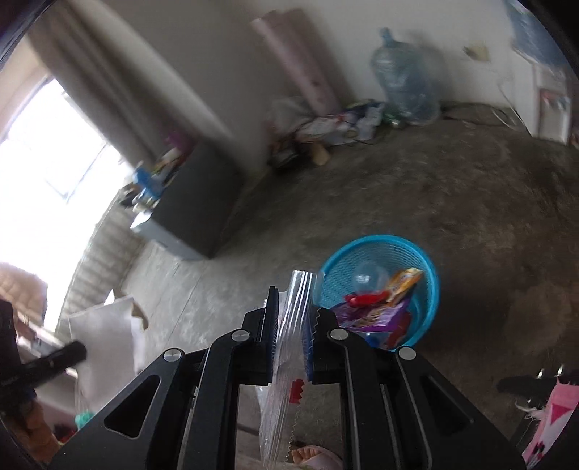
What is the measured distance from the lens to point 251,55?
102.1cm

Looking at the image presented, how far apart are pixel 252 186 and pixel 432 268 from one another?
1113mm

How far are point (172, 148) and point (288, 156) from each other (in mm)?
659

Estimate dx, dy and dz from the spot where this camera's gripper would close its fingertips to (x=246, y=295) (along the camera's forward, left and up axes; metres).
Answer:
(0.709, 0.158, -0.185)

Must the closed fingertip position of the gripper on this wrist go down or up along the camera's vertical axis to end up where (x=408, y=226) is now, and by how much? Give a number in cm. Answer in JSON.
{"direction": "up", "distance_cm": 7.4}

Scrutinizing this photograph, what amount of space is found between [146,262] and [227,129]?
1413 millimetres

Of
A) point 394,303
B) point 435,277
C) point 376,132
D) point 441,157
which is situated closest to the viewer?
point 435,277

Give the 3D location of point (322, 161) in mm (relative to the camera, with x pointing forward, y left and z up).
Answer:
(1029, -172, 377)

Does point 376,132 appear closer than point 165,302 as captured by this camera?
Yes

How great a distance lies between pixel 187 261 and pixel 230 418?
1.346 meters

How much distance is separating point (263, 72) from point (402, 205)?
116.3 centimetres

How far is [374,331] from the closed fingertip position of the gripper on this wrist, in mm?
246

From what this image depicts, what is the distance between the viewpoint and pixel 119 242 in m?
1.860

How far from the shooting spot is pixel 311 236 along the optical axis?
2.699 feet

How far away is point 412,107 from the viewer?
770 mm

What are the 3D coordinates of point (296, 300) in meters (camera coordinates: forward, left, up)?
(0.109, -0.005, -0.031)

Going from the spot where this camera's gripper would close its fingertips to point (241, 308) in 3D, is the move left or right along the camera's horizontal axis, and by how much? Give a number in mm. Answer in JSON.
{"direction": "left", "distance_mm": 177}

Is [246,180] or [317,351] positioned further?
[246,180]

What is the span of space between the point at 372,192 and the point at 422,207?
0.662 feet

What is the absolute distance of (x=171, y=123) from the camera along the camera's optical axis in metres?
1.146

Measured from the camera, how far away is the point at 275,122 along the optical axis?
1.163m

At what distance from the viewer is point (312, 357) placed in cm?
7.4

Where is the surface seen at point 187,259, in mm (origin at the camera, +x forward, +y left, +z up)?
(1229, 589, -123)

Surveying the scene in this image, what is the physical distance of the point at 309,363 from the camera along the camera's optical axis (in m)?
0.073

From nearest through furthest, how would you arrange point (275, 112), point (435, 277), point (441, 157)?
point (435, 277) < point (441, 157) < point (275, 112)

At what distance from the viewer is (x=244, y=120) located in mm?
1117

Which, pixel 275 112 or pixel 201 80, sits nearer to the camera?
pixel 201 80
